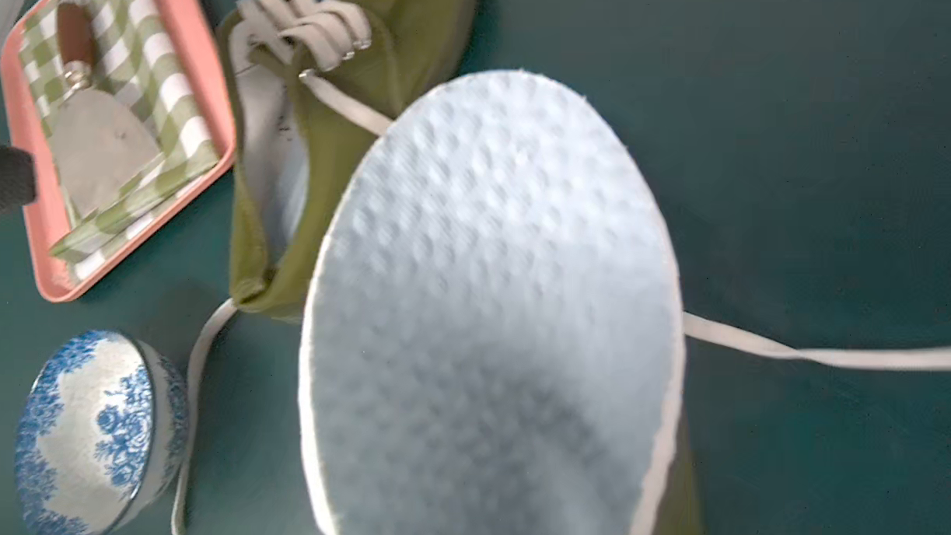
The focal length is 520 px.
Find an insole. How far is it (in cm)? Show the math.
Pixel: (489, 209)
Edge pixels: (300, 404), (679, 404)
Size in pixels = 679 - 300 = 379 px
True size: about 5.6 cm
Depth = focal length * true size / size in pixels = 520 * 5.6 / 379 = 7.7 cm
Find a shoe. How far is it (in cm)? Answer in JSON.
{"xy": [333, 64], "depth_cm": 28.6}
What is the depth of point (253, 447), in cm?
33.8
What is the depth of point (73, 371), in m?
0.35
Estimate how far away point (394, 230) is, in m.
0.08
